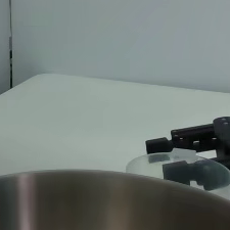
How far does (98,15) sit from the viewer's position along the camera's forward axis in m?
0.903

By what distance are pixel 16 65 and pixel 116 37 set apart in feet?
0.546

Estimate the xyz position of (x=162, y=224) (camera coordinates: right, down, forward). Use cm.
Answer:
(2.7, 6.4, 37.5)

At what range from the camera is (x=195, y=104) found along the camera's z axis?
827mm

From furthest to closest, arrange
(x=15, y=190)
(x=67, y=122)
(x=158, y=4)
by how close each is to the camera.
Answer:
(x=158, y=4) → (x=67, y=122) → (x=15, y=190)

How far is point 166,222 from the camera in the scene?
374mm

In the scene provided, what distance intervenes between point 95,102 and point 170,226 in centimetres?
45.8

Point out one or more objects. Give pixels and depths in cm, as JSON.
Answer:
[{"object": "cup", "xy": [214, 178], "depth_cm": 45.1}]

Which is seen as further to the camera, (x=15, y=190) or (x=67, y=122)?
(x=67, y=122)

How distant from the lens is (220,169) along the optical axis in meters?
0.452

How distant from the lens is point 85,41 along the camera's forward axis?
36.24 inches

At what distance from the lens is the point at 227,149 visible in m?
0.490

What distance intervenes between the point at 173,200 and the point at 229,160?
0.119 meters

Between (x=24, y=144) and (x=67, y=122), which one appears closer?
(x=24, y=144)

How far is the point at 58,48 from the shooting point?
935 mm

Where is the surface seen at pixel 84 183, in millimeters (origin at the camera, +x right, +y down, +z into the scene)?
(-19, 42, 382)

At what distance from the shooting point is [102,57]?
922mm

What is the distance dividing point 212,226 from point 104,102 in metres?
0.472
